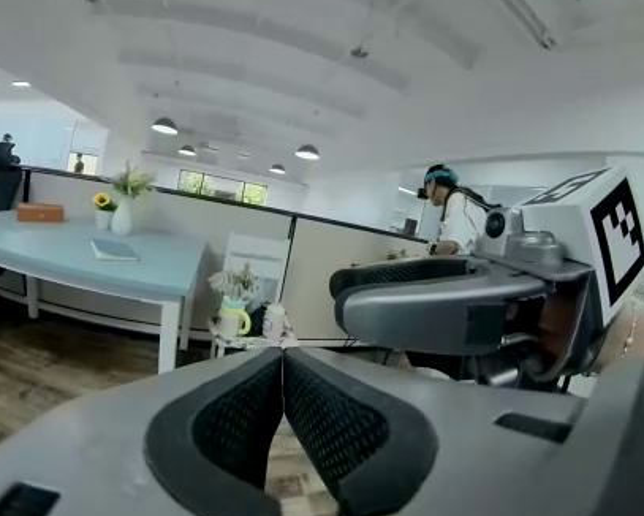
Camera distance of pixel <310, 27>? about 254.3 cm
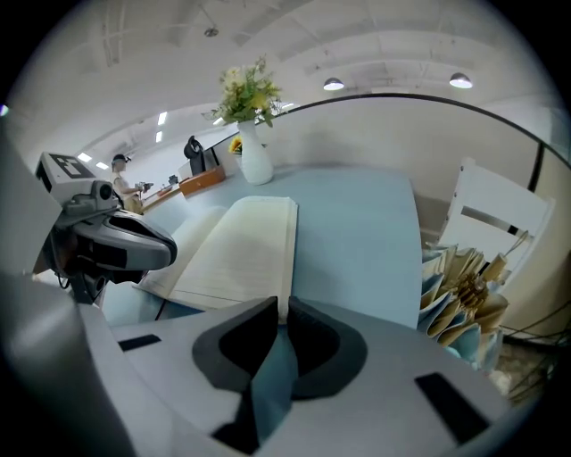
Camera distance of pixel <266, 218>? about 20.5 cm
